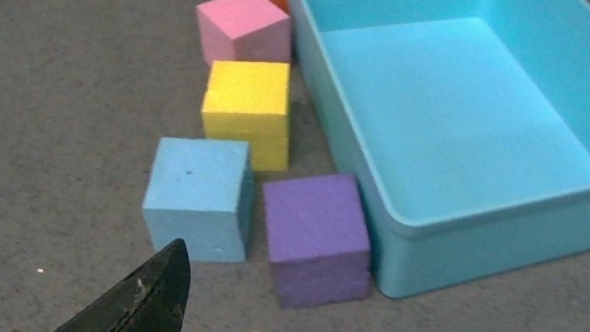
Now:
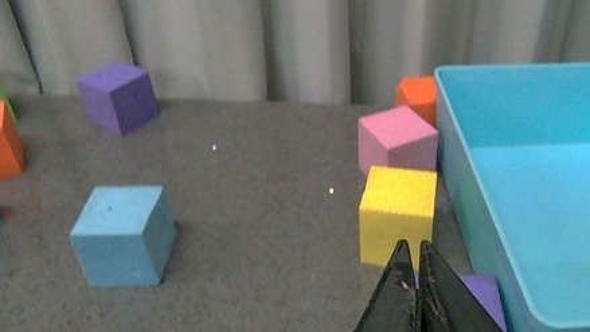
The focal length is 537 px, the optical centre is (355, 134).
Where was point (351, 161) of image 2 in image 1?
[195, 55]
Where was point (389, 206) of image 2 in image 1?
[235, 106]
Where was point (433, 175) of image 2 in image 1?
[285, 66]
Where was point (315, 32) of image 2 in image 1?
out of view
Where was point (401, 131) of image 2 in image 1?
[247, 17]
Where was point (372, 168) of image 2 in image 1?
[215, 64]
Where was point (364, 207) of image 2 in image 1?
[208, 110]
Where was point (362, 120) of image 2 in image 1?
[202, 7]
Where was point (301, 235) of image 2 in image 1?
[142, 146]
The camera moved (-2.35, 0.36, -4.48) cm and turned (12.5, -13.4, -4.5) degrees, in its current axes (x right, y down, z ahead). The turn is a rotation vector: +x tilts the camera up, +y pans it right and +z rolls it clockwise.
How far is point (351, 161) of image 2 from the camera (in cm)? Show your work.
Match in image 1: (195, 55)
Lens distortion: small
Corrected for the turn = (195, 55) rotated by (-12.5, 13.4, 4.5) degrees = (328, 167)
Parallax in x = 328 − 351 = -23 px
Pixels from centre = 328 − 355 = -27 px
Depth = (focal length × move right − pixels from centre × move ahead) / parallax = (537 × (-2.35) − (-27) × (-4.48)) / (-23) = (-1261.95 − 120.96) / (-23) = -1382.91 / (-23) = 60.1 cm
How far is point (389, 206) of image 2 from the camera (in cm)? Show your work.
Match in image 1: (235, 106)
Lens distortion: small
Corrected for the turn = (235, 106) rotated by (-12.5, 13.4, 4.5) degrees = (360, 219)
Parallax in x = 360 − 389 = -29 px
Pixels from centre = 360 − 355 = 5 px
Depth = (focal length × move right − pixels from centre × move ahead) / parallax = (537 × (-2.35) − 5 × (-4.48)) / (-29) = (-1261.95 − (-22.4)) / (-29) = -1239.55 / (-29) = 42.7 cm
